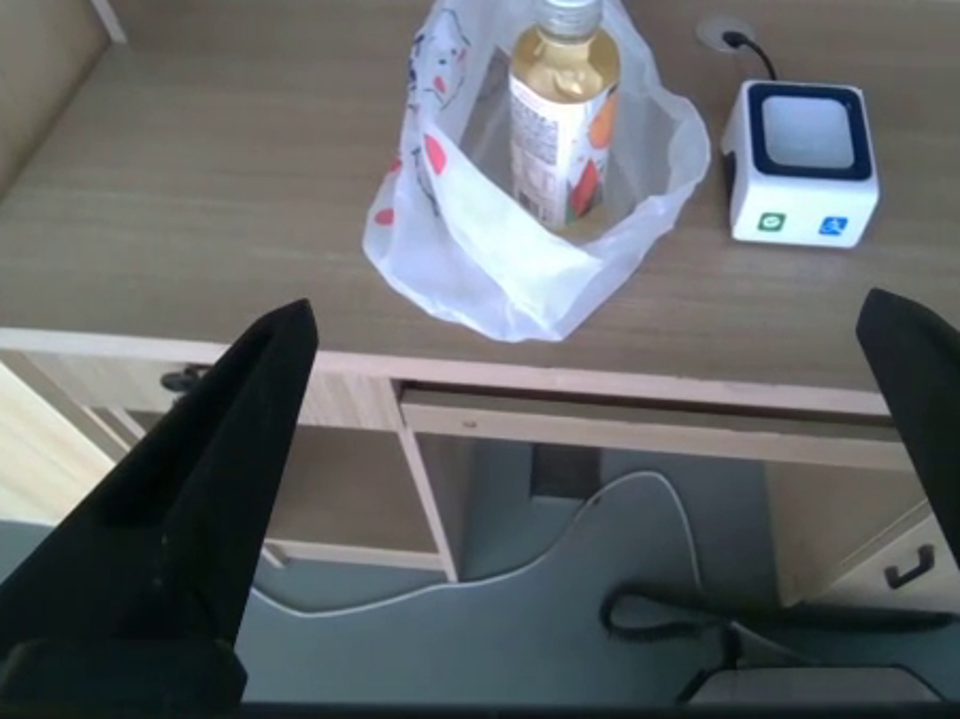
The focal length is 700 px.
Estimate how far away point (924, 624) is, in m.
1.03
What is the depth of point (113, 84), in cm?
62.3
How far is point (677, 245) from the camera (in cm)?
52.5
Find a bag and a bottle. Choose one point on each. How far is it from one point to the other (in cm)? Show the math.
Bag: at (460, 249), depth ≈ 46.7 cm
Bottle: at (565, 58), depth ≈ 41.1 cm
Gap across the image ≈ 12.5 cm
Depth gap = 46.7 - 41.1 = 5.6 cm
Total distance = √(gap across the image² + depth gap²) = √(12.5² + 5.6²) = 13.7 cm
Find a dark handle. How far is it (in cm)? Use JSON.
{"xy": [899, 579], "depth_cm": 79.2}
